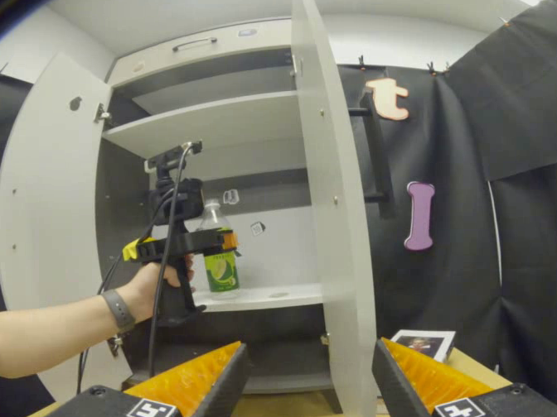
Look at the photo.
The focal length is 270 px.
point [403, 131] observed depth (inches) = 37.3
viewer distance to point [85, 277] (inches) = 16.4
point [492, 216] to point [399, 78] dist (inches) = 32.1
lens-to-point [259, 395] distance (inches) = 21.0
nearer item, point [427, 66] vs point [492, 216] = point [492, 216]
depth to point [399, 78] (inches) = 39.8
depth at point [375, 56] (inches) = 42.5
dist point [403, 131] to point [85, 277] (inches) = 45.2
